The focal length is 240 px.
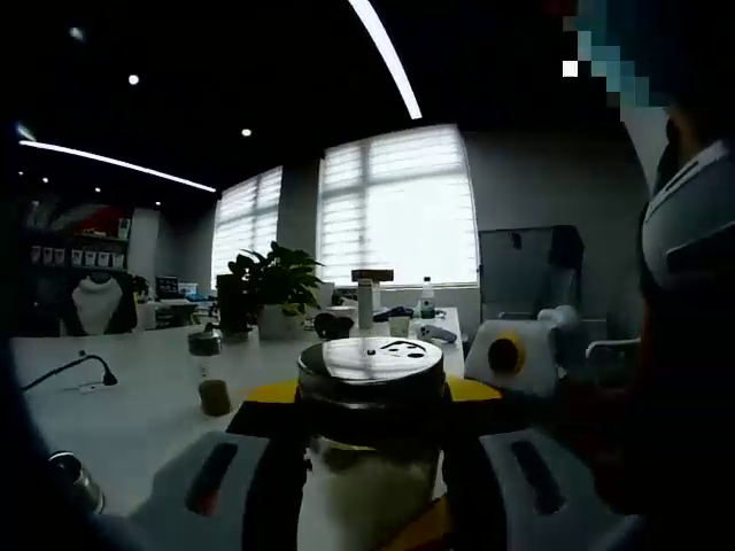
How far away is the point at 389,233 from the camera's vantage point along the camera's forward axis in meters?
2.400

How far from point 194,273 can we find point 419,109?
14.686 feet

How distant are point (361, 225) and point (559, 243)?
6.348 ft

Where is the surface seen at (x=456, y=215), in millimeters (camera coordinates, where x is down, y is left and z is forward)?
(-557, -767, 2156)

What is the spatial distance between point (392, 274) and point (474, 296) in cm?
82.3

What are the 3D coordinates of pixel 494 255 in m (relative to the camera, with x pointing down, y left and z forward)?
(-0.146, -0.936, 1.739)

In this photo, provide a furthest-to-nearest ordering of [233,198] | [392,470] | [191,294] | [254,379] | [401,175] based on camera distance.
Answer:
1. [233,198]
2. [191,294]
3. [401,175]
4. [254,379]
5. [392,470]

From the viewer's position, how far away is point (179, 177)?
2450mm

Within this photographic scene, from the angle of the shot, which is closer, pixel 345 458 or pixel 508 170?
pixel 345 458

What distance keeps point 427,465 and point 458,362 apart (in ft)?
1.677

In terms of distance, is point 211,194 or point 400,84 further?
point 211,194

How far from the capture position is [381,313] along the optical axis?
124.8 cm

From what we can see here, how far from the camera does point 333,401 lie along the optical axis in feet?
0.232

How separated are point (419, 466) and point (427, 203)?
237.3cm

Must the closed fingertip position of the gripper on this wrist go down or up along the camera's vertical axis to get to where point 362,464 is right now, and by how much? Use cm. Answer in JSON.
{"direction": "down", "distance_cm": 1.9}

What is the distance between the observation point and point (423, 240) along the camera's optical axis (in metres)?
2.275

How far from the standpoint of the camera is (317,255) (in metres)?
2.647

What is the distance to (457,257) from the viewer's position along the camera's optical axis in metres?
2.152

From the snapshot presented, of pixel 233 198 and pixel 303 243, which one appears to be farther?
pixel 233 198

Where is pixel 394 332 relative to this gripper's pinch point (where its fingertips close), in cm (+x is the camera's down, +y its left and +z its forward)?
(13.4, -6.3, 62.4)

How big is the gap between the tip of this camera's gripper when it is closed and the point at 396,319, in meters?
0.644

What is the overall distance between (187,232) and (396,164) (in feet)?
14.223

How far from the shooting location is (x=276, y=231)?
9.473ft

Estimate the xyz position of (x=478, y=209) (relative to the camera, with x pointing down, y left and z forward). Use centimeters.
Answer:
(-58.1, -92.5, 198.6)

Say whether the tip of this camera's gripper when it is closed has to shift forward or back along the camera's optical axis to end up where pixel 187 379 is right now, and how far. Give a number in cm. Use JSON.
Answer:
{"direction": "forward", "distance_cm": 23.2}

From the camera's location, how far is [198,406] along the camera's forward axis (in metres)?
0.265

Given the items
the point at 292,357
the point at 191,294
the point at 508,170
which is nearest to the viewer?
the point at 292,357
